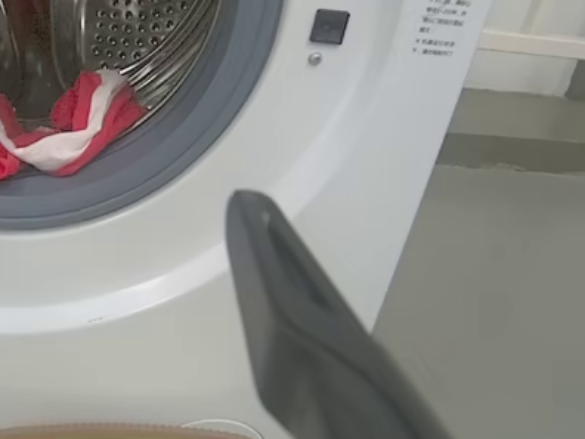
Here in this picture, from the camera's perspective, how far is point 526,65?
6.122 ft

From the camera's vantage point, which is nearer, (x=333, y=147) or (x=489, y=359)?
(x=333, y=147)

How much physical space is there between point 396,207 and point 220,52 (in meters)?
0.175

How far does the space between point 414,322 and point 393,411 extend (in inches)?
40.64

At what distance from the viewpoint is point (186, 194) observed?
523 millimetres

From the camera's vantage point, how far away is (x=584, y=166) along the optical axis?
172.1cm

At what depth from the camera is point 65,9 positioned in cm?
75.4

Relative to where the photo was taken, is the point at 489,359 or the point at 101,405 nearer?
the point at 101,405

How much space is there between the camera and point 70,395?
564mm

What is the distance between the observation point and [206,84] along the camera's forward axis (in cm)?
48.6

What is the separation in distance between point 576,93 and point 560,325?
3.055 feet

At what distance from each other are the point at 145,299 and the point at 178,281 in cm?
2.8

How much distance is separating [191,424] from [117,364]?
3.79 inches

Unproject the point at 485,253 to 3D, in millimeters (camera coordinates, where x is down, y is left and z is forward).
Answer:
(53, -303, 1321)

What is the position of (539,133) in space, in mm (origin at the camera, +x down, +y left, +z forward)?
(-183, -498, 1678)

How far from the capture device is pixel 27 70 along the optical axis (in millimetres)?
777

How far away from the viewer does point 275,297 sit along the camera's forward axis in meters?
0.089

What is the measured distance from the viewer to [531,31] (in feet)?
5.584

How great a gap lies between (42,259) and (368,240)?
9.49 inches

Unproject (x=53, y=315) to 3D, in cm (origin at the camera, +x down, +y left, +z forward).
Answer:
(7.6, 17.6, 52.8)
